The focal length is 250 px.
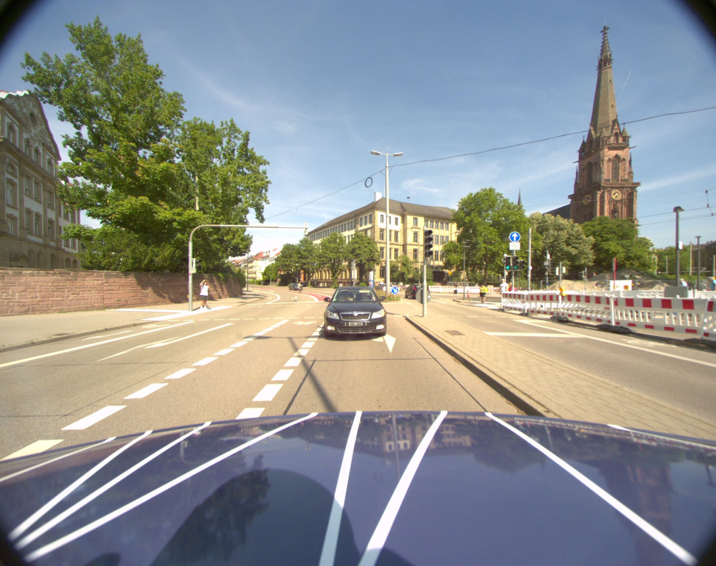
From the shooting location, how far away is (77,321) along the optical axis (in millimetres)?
11374

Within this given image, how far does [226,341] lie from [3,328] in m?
9.60

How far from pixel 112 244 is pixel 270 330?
44.8 feet

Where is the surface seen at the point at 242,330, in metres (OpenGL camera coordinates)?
(-4.28, -1.66, -9.23)

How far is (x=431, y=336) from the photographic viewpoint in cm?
702

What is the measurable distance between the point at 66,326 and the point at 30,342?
10.6 feet

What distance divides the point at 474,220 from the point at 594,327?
4302 cm

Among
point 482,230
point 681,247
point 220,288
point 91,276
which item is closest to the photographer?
point 681,247

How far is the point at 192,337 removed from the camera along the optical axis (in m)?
8.28

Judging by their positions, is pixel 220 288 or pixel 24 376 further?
pixel 220 288

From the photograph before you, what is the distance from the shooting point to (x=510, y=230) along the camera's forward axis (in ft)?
152

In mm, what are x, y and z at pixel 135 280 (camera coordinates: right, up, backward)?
(-14552, 354, -16313)

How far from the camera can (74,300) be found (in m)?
13.7

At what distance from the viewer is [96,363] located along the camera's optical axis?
18.7 ft

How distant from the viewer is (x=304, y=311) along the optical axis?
1543 centimetres

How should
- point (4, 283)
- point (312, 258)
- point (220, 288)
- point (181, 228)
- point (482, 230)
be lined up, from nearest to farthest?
point (4, 283) → point (181, 228) → point (220, 288) → point (482, 230) → point (312, 258)

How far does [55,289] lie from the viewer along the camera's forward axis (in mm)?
13025

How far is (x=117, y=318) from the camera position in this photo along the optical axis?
41.4ft

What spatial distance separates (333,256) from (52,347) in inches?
2180

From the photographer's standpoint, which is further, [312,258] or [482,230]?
[312,258]

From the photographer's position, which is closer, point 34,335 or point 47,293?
point 34,335

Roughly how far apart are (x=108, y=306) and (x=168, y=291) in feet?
12.0

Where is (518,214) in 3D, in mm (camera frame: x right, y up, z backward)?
(29069, 13006, -45818)
